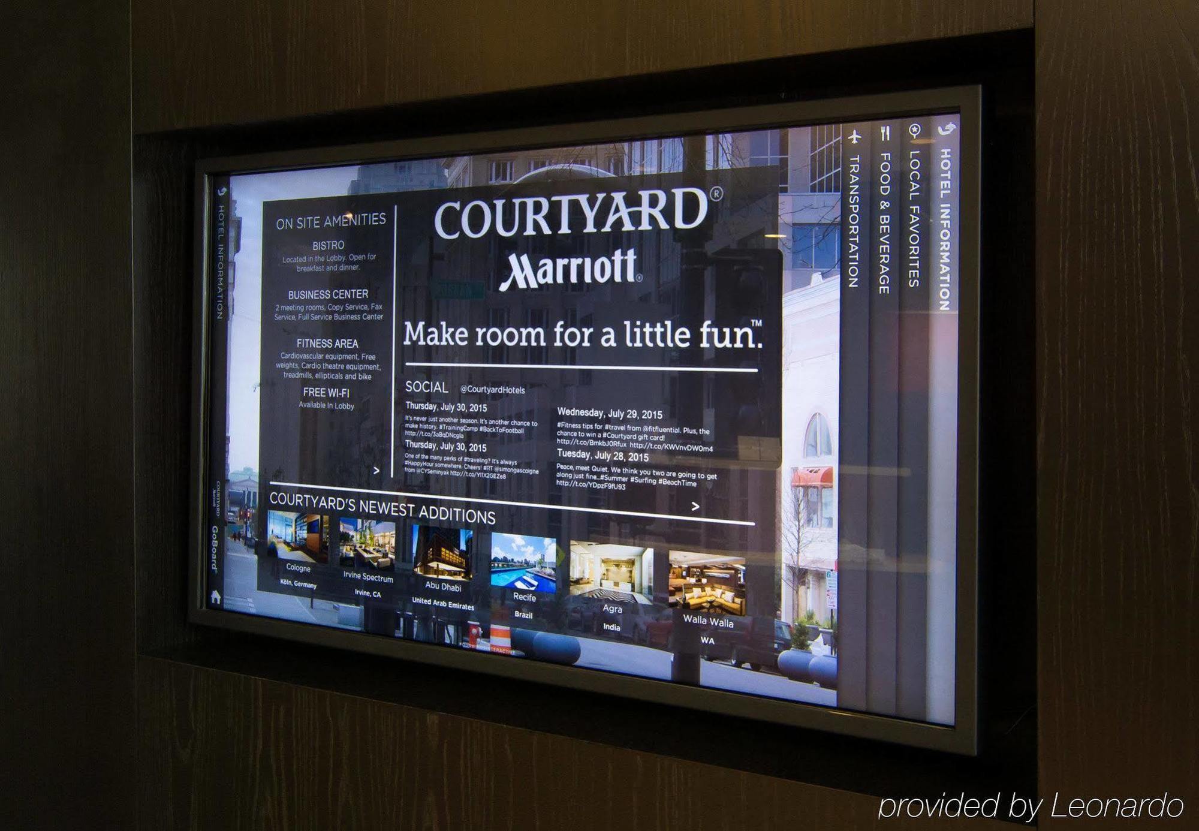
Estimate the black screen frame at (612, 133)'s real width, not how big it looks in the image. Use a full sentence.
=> The real width of the black screen frame at (612, 133) is roughly 1.03 m.
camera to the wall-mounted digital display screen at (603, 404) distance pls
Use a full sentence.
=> Along the camera's viewing axis, the wall-mounted digital display screen at (603, 404) is 1.79 m out.
